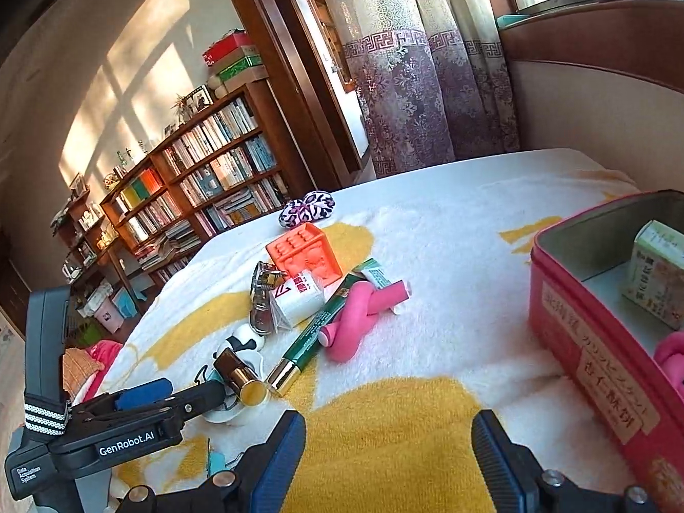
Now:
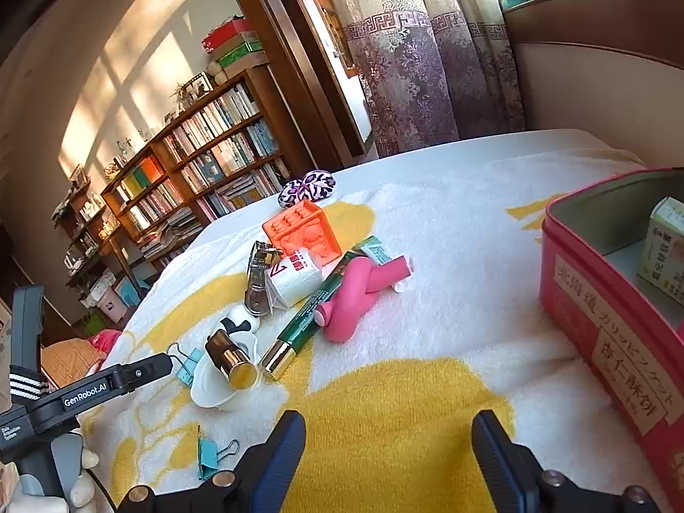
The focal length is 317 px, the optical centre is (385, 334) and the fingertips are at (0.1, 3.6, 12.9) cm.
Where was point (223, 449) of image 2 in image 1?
[231, 461]
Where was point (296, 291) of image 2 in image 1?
[299, 312]
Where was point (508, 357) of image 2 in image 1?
[498, 375]
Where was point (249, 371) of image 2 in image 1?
[258, 388]
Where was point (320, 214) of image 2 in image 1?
[322, 237]
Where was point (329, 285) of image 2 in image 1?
[331, 306]
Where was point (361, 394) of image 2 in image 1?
[363, 410]
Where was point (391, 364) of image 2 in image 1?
[391, 382]
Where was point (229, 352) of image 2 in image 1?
[239, 370]
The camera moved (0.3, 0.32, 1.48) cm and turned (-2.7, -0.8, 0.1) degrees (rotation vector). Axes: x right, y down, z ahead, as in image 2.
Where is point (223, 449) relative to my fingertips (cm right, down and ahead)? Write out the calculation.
Match in image 1: (231, 461)
Lens distortion: too large to triangulate
Depth: about 17.9 cm
Right of the camera: about -10.7 cm
Down from the camera: about 7.6 cm
From the fingertips = (right, down, depth) - fingertips = (-10.7, 7.6, 17.9) - (0.1, 3.6, 12.9) = (-10.8, 4.0, 5.0) cm
Between the fingers? no
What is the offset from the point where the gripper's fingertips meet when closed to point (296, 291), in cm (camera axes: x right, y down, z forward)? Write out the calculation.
Match in image 1: (299, 312)
Lens distortion: small
Without the rotation = (299, 312) rotated by (2.7, 0.8, -0.1) degrees = (303, 297)
Disparity in x = 303 - 296 = 7 px, too small to triangulate
Depth: about 24.6 cm
Right of the camera: about -7.2 cm
Down from the camera: about -3.5 cm
From the fingertips = (right, down, depth) - fingertips = (-7.2, -3.5, 24.6) - (0.1, 3.6, 12.9) = (-7.3, -7.1, 11.7) cm
Between the fingers? no
